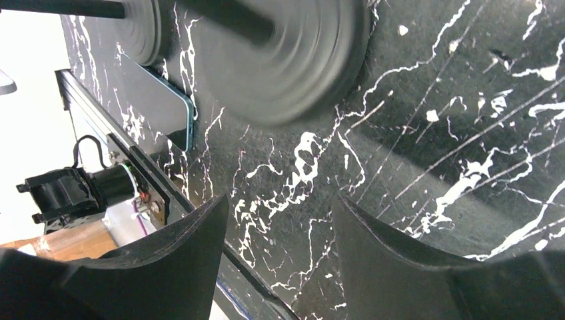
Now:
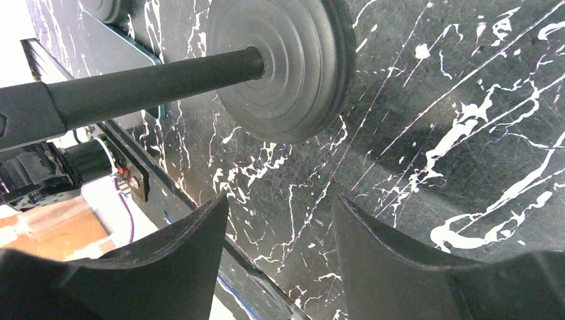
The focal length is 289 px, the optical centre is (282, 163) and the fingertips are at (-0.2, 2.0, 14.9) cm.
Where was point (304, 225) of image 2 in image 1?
[322, 256]
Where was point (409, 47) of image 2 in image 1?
[421, 111]
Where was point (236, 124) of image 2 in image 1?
[261, 161]
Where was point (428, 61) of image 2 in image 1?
[437, 124]
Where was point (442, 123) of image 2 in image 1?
[450, 176]
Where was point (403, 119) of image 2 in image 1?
[416, 169]
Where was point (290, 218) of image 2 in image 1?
[309, 249]
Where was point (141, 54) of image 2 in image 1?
[173, 93]
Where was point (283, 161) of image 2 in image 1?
[304, 198]
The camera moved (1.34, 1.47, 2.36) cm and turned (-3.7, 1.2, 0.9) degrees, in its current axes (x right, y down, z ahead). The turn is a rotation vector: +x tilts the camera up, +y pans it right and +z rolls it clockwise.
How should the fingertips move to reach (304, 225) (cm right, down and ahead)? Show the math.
Match in image 1: (322, 256)
Lens distortion: small, but the point shifts too little to triangulate reliably
Estimated depth: about 23.5 cm
Right of the camera = (x - centre x) * depth / focal length = (304 - 282) * 23.5 / 289 = 1.8 cm
Down from the camera = (y - centre y) * depth / focal length = (225 - 163) * 23.5 / 289 = 5.0 cm
Offset = (right, down, depth) - fingertips = (1.8, 5.0, 23.5) - (-0.2, 2.0, 14.9) = (2.0, 3.0, 8.6) cm
Between the fingers? no
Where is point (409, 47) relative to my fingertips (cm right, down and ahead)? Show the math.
Match in image 1: (421, 111)
Lens distortion: small
Without the rotation = (421, 111) rotated by (3.7, -1.2, -0.9) degrees = (415, 90)
Shift in y = 90 - 47 = 43 px
Pixels from centre = 90 - 163 = -73 px
Depth = (focal length * move down - pixels from centre * move ahead) / shift = (289 * 1.47 - (-73) * 2.36) / 43 = (424.83 - (-172.28)) / 43 = 597.11 / 43 = 13.9 cm
Right of the camera = (x - centre x) * depth / focal length = (409 - 282) * 13.9 / 289 = 6.1 cm
Down from the camera = (y - centre y) * depth / focal length = (47 - 163) * 13.9 / 289 = -5.6 cm
Offset = (right, down, depth) - fingertips = (6.1, -5.6, 13.9) - (-0.2, 2.0, 14.9) = (6.3, -7.6, -1.0) cm
Between the fingers? no
